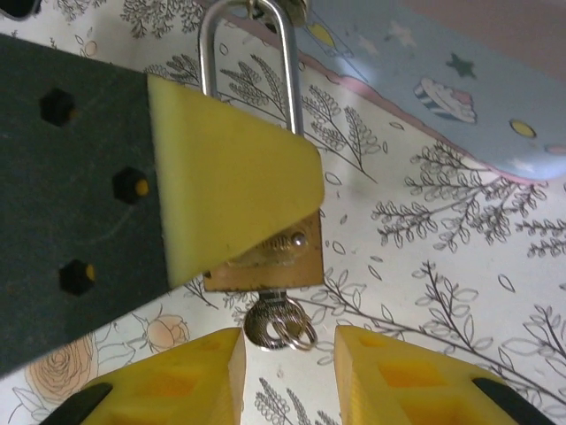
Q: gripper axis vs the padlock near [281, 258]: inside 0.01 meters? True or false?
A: false
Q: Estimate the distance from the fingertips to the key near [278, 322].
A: 11 millimeters
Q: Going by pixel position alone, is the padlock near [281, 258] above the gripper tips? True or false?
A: true
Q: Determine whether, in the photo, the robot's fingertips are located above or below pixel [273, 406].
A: above
